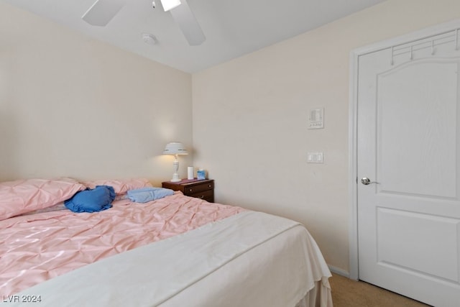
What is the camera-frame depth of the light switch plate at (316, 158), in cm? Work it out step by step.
Edges: (307, 157), (323, 157)
Real size parallel to the image plane ≈ 17.5 cm
Apparent size = 323 - 307 = 16 px
Focal length ≈ 210 px
Depth = focal length * real size / apparent size = 210 * 17.5 / 16 = 229.7 cm
